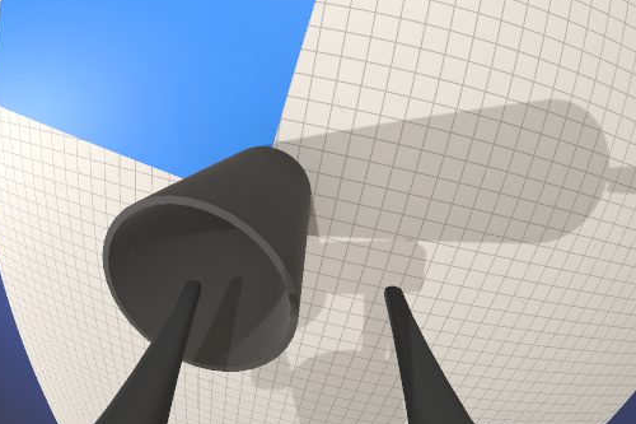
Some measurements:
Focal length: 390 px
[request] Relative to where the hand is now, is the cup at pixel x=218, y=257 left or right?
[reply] left
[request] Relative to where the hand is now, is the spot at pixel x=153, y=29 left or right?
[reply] left
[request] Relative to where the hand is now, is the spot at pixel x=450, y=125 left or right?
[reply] right
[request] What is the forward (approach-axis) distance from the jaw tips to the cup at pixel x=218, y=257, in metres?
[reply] 0.061 metres
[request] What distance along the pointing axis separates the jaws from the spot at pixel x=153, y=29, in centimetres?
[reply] 12.9 centimetres
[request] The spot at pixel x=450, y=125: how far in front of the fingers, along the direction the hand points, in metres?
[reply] 0.091 metres
